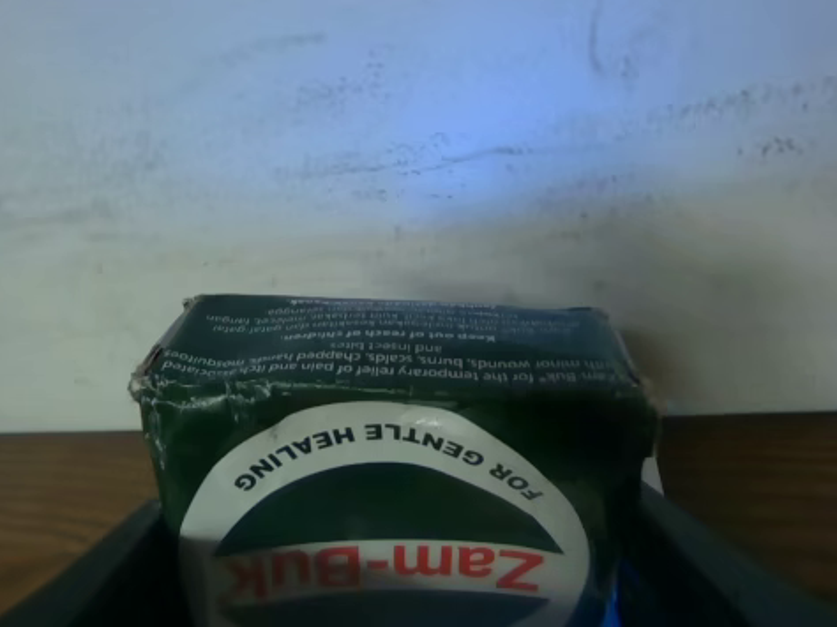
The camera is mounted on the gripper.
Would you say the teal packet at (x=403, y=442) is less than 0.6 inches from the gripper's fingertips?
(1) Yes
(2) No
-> (2)
